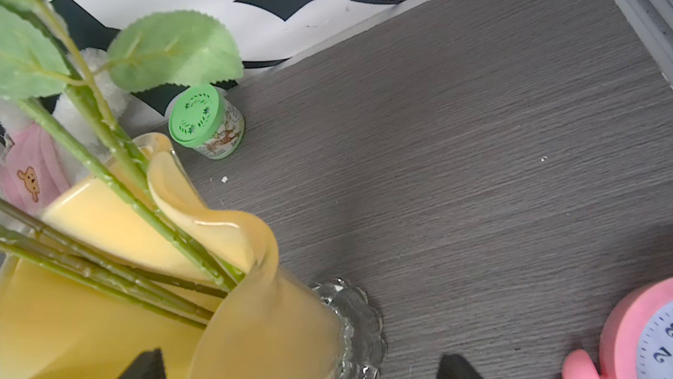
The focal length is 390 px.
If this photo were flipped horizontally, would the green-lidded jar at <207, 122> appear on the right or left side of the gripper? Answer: right
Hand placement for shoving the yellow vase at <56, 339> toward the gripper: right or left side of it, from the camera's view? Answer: left
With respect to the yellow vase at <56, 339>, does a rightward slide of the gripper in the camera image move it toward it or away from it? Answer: away from it
